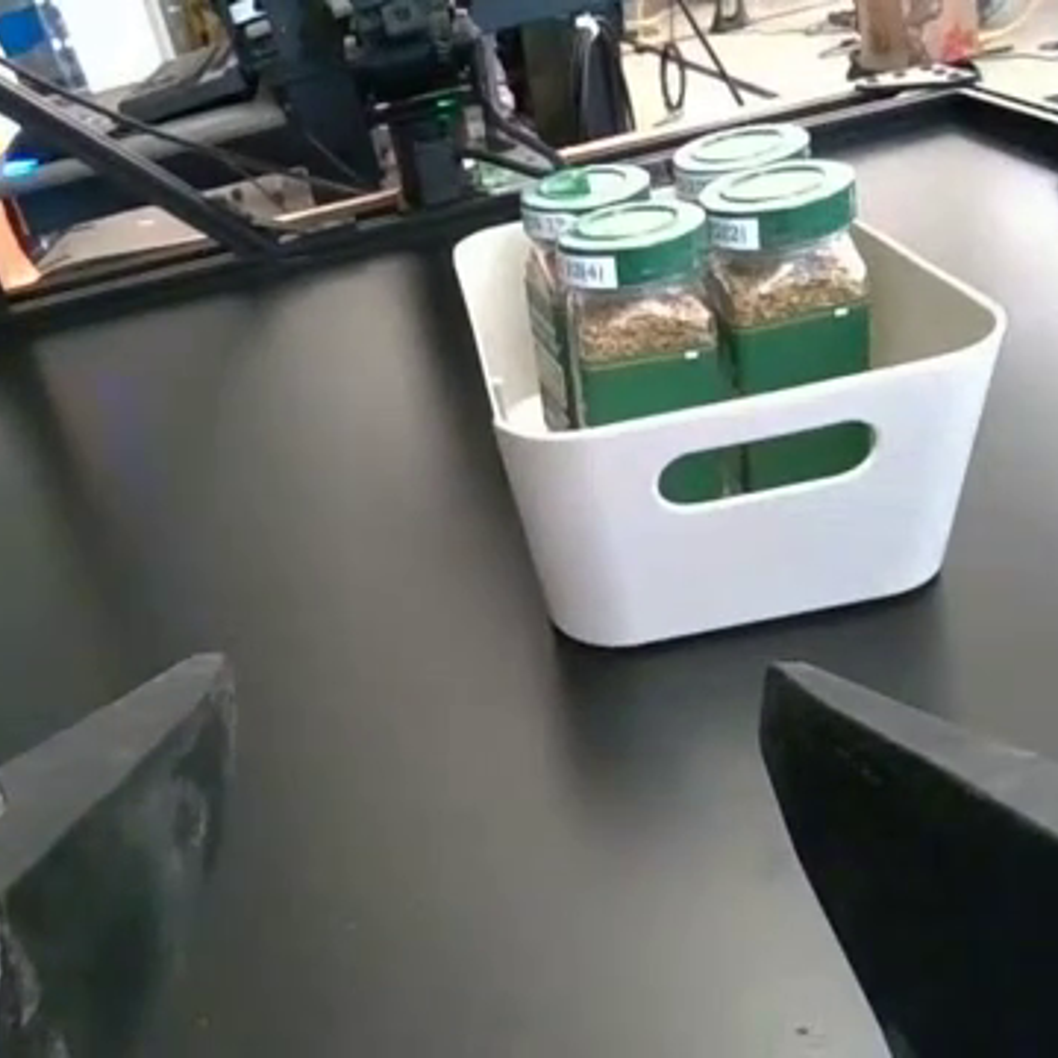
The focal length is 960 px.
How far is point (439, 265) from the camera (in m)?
0.64
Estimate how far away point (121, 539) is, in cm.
42.9
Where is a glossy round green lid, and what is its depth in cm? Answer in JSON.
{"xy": [777, 207], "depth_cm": 27.3}
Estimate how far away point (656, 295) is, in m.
0.28
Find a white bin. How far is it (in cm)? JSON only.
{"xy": [659, 571], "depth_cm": 28.1}
